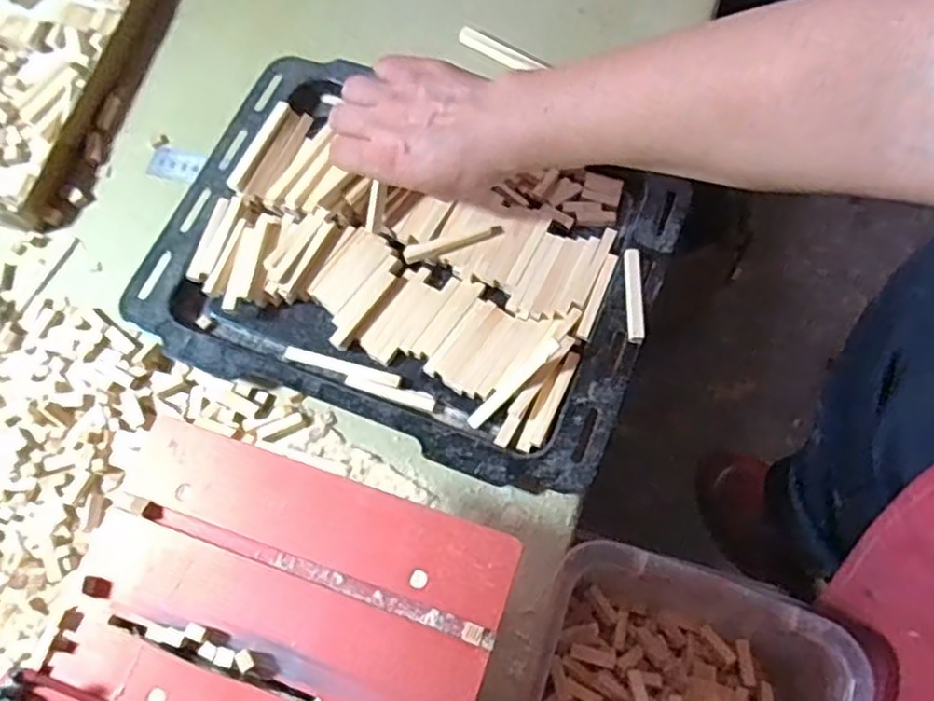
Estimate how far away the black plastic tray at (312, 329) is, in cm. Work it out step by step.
Edge pixels: (181, 199), (635, 362)
Physical span ≈ 35.0 cm
Span in pixels = √((635 - 181)² + (362 - 199)²) = 482 px
Focal length ≈ 690 px
Depth = focal length · physical span / span in pixels = 690 · 35.0 / 482 = 50.1 cm
